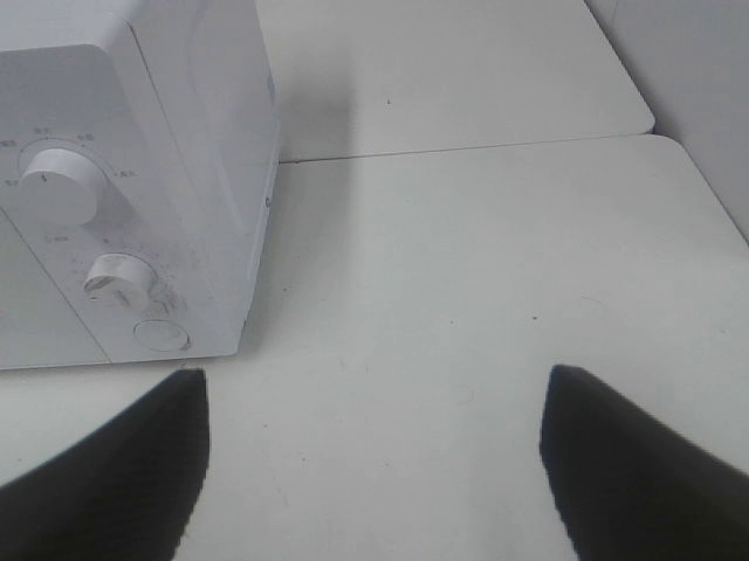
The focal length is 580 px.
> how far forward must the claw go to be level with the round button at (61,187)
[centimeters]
18.3
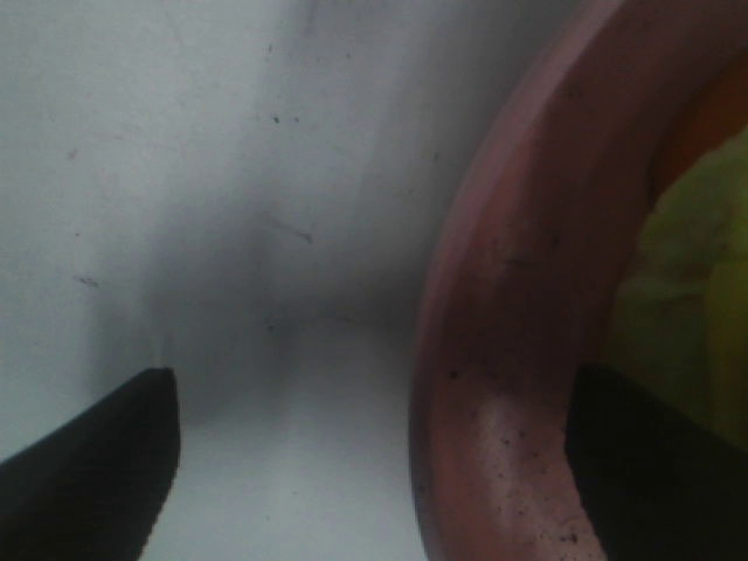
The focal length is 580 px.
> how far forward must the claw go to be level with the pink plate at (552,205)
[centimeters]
1.1
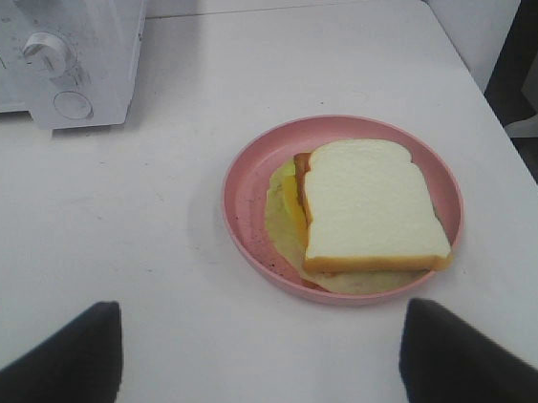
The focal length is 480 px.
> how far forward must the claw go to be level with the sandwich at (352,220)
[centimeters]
24.7
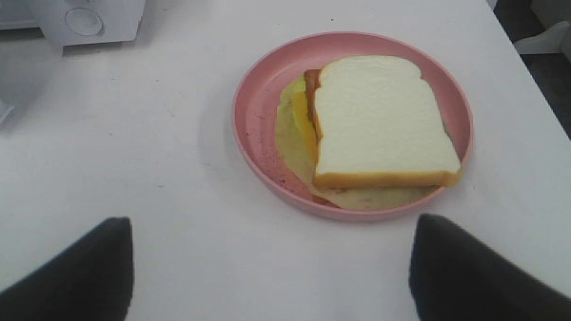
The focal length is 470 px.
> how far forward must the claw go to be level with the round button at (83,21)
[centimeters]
39.7
